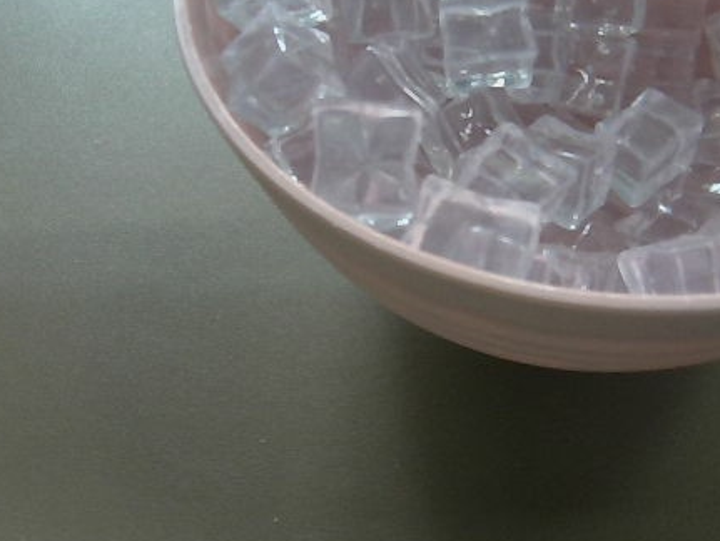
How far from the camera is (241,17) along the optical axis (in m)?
0.187

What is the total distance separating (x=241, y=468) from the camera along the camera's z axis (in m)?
0.219

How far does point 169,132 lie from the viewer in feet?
0.944

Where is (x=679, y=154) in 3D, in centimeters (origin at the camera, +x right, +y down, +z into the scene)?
(8.8, -3.2, 21.3)

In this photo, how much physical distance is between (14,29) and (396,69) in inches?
8.08

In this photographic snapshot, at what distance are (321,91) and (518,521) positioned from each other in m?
0.122

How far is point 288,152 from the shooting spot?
172 millimetres

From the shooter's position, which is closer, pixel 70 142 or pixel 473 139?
pixel 473 139

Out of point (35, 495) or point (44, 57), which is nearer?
point (35, 495)

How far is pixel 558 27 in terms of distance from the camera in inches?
8.97

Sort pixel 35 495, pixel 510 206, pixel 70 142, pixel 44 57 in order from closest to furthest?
1. pixel 510 206
2. pixel 35 495
3. pixel 70 142
4. pixel 44 57

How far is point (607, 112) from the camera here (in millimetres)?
226

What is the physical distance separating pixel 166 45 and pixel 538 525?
0.227m

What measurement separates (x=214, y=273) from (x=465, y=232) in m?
0.120

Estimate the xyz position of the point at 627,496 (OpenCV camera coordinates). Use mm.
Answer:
(71, 60, 205)

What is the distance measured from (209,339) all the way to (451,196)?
11.2 centimetres

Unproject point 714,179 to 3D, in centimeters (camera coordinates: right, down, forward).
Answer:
(9.9, -2.6, 21.5)

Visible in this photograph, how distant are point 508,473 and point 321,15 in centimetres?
13.0

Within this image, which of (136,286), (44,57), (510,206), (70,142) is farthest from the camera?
(44,57)

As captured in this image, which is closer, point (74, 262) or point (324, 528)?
point (324, 528)

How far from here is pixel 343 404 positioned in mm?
226

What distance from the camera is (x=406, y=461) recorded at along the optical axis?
216mm

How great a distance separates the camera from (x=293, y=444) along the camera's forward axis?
221 millimetres
